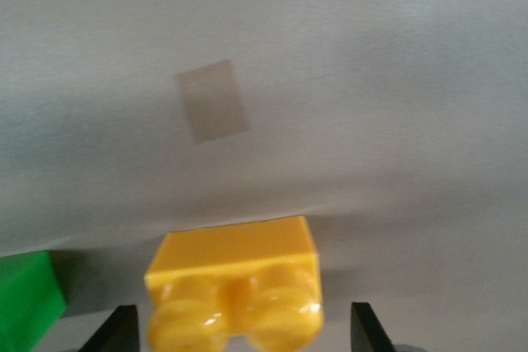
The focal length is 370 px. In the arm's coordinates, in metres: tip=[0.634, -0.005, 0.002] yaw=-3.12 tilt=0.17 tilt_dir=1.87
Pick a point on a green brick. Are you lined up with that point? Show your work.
Green brick: at (5, 322)
Where the gripper would land: (246, 297)
Gap right in the image ≈ -0.087 m
Gap up in the image ≈ 0.017 m, after correcting for the viewing angle (in raw pixels, the point is below the landing spot)
Image right, in the arm's axes = (cos(yaw), sin(yaw)) = (cos(-3.12), sin(-3.12)) = (-1.000, -0.022)
Image up, in the arm's axes = (-sin(yaw), cos(yaw)) = (0.022, -1.000)
Move = gap right * image right + gap up * image up = -0.087 * (-1.000, -0.022) + 0.017 * (0.022, -1.000) = (0.087, -0.015) m
Target = tip + move = (0.634, -0.005) + (0.087, -0.015) = (0.721, -0.020) m
Length of the move = sqrt(0.087^2 + (-0.015)^2) = 0.088 m
Lined up (within 0.02 m)? 0.088 >= 0.02, so no
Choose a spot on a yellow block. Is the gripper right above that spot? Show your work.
Yellow block: at (238, 297)
Where the gripper would land: (246, 297)
Gap right in the image ≈ -0.001 m
Gap up in the image ≈ 0.024 m
Image right, in the arm's axes = (cos(yaw), sin(yaw)) = (cos(-3.12), sin(-3.12)) = (-1.000, -0.022)
Image up, in the arm's axes = (-sin(yaw), cos(yaw)) = (0.022, -1.000)
Move = gap right * image right + gap up * image up = -0.001 * (-1.000, -0.022) + 0.024 * (0.022, -1.000) = (0.002, -0.024) m
Target = tip + move = (0.634, -0.005) + (0.002, -0.024) = (0.636, -0.029) m
Length of the move = sqrt(0.002^2 + (-0.024)^2) = 0.024 m
Lined up (within 0.02 m)? 0.024 >= 0.02, so no
